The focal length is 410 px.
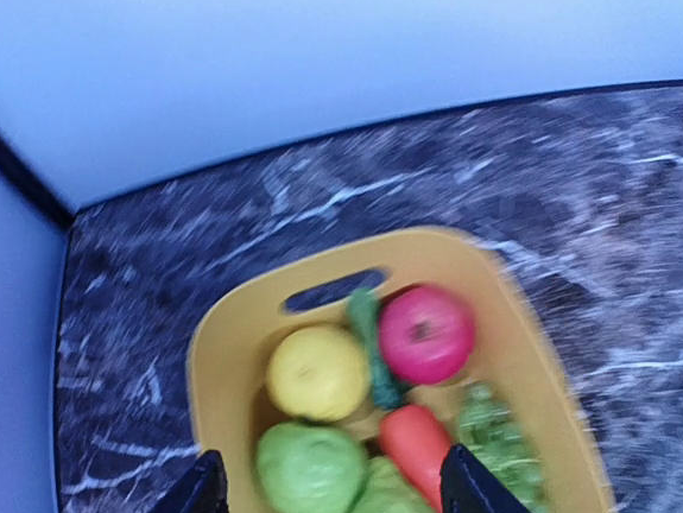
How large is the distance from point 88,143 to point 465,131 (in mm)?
462

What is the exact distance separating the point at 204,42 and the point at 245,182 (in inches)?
6.54

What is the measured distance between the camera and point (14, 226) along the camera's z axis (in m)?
0.39

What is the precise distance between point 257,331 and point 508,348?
0.578 ft

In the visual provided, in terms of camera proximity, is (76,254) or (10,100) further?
(76,254)

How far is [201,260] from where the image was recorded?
0.41 metres

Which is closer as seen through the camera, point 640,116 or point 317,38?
point 317,38

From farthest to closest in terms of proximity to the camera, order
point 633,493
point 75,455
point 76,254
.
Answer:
point 76,254
point 75,455
point 633,493

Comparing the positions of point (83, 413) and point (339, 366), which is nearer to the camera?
point (339, 366)

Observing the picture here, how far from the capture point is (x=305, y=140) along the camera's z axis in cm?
47.7

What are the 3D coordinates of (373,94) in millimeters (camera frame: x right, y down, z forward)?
(40, -196, 468)

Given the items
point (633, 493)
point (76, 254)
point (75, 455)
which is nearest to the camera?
point (633, 493)

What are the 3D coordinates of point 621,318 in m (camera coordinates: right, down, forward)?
(0.273, 0.061, 0.329)

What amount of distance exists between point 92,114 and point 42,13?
141mm

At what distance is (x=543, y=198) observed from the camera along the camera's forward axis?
403mm

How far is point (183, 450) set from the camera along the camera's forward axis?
317 millimetres

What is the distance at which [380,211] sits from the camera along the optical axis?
415 millimetres

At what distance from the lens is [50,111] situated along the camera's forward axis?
1.212ft

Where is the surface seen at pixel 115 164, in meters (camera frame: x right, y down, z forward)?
(-0.292, -0.119, 0.464)

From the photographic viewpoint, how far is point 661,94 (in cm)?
47.3

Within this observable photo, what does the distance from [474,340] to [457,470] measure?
22.8cm

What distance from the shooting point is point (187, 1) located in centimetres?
32.0

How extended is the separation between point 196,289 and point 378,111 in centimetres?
30.5
